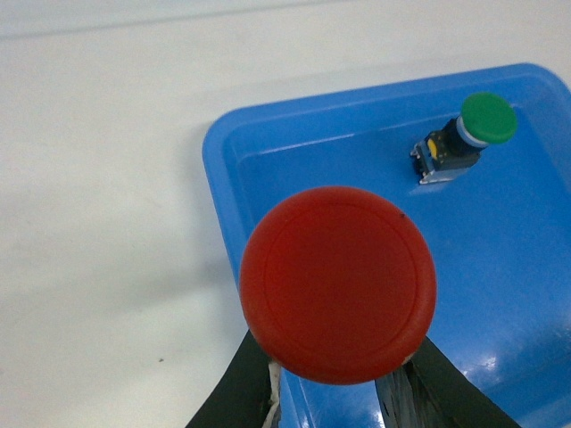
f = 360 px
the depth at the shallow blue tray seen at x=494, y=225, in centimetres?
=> Somewhere near 30.2 cm.
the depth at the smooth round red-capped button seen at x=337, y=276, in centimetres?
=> Somewhere near 6.6 cm.
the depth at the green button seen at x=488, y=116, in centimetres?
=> Somewhere near 23.9 cm.
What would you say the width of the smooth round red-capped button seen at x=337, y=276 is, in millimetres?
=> Probably around 36 mm.
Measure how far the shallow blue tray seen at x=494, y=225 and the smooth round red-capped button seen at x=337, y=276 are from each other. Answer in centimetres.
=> I'd say 28.4 cm.
